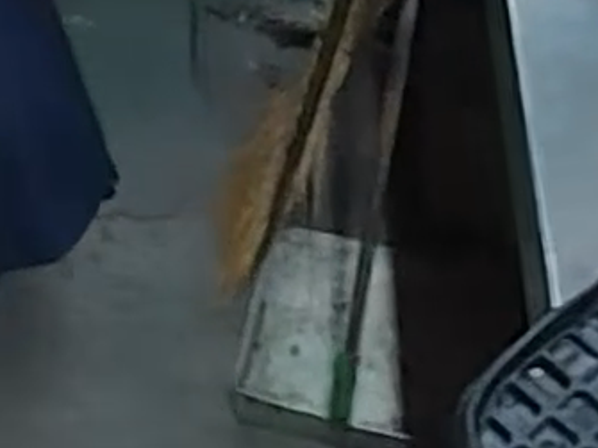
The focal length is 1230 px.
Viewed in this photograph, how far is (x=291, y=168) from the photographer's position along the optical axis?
1380 millimetres

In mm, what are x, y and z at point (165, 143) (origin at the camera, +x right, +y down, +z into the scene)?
(-181, -108, 1652)

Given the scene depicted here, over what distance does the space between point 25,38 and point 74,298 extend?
1.992 ft

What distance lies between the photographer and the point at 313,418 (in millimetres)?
1350

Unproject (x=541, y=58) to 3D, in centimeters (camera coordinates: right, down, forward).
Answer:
(15.1, -10.4, 77.2)

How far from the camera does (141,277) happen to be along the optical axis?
150.6 cm

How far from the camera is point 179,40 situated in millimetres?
1785

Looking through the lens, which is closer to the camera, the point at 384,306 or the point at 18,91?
the point at 18,91

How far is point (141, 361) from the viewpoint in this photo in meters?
1.40

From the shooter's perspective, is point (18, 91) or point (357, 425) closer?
point (18, 91)

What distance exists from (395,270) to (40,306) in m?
0.43

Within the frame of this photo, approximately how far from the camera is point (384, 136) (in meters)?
1.13

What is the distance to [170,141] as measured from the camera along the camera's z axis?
165.4cm

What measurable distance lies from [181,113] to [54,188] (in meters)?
0.73

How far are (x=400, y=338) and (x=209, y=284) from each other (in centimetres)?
23.7

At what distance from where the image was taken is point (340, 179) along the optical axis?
4.961ft

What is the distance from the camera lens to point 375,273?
148.6cm

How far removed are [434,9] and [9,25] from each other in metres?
0.61

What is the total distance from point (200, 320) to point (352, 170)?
0.850 feet

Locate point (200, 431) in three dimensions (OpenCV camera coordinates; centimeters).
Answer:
(-10.9, 22.9, 136.6)
